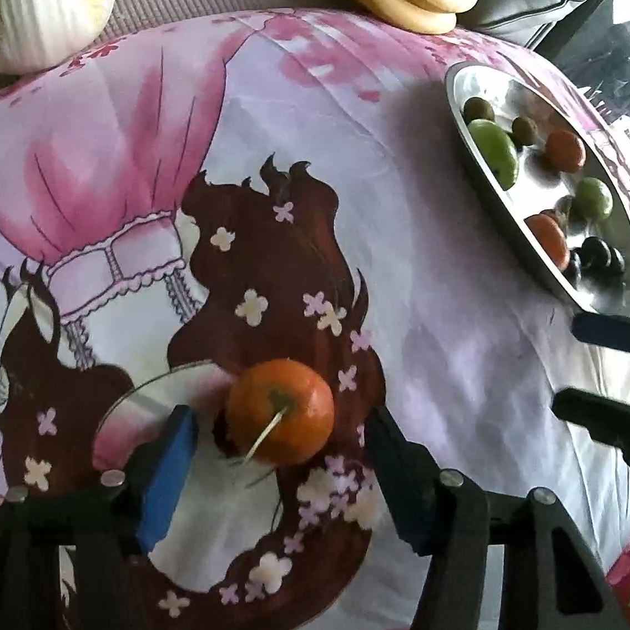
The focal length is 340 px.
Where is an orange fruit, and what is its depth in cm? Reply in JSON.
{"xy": [268, 388], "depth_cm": 10.7}
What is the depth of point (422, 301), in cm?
14.8
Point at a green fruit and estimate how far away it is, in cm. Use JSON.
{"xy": [494, 142], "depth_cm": 15.4}
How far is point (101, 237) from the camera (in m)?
0.130
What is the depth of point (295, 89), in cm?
16.4
